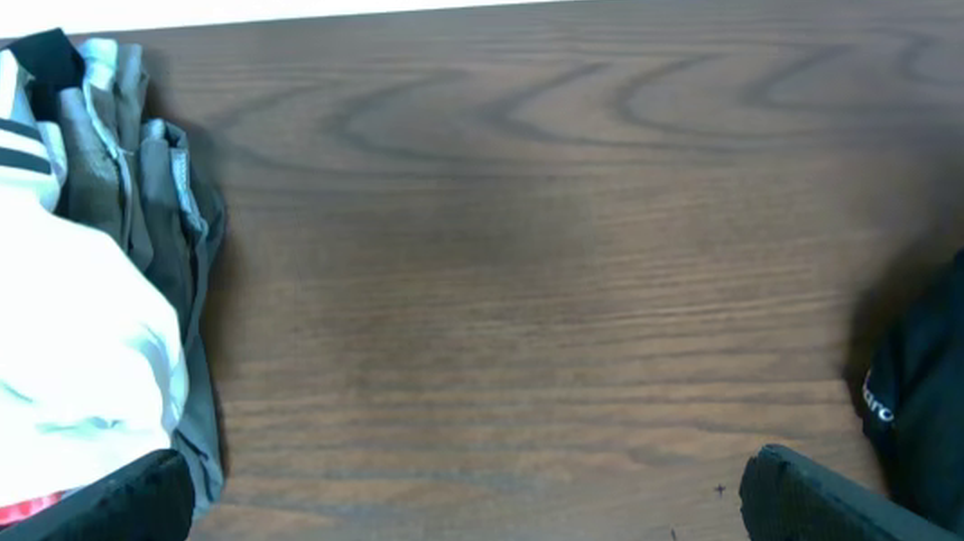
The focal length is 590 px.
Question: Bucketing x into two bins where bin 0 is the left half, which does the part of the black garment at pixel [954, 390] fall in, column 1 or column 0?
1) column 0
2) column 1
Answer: 2

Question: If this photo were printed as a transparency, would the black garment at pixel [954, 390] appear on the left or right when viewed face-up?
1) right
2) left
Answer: 1

